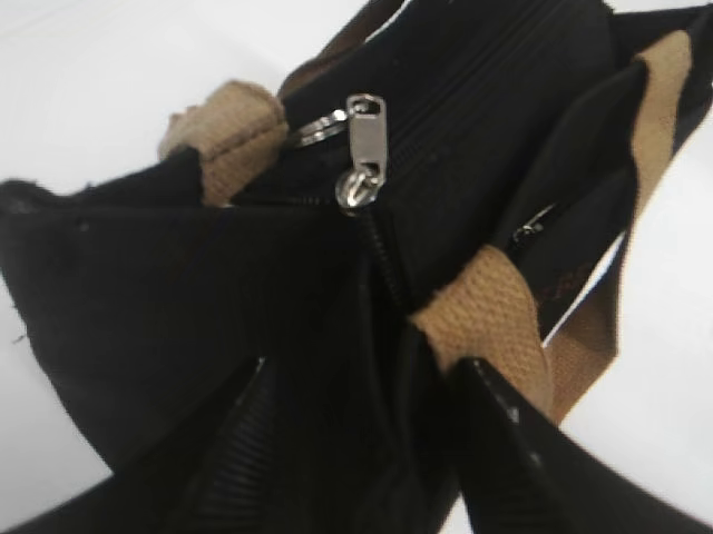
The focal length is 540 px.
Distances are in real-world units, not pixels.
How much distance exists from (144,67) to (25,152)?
0.288 feet

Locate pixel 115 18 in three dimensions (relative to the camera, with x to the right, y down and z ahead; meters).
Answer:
(-0.158, -0.151, 0.356)

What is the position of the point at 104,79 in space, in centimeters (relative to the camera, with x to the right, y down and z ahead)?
(-15.5, -10.4, 33.4)

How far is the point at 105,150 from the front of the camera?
31.2 cm

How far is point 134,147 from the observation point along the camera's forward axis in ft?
1.037

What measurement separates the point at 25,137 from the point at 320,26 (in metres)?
0.199

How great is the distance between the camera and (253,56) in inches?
14.23

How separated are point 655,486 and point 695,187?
0.651ft

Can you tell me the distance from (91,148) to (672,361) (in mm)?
346

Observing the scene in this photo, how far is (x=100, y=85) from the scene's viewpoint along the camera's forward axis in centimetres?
33.2

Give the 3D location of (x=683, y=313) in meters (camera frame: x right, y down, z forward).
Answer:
(0.188, 0.036, 0.320)

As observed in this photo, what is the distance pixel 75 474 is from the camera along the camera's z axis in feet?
0.785

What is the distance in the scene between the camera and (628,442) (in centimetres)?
28.2

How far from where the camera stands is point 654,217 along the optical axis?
34.9cm

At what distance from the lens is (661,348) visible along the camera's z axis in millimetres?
308

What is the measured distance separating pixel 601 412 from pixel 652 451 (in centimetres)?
3.1

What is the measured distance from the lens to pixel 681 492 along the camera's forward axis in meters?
0.273

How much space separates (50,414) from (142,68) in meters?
0.210
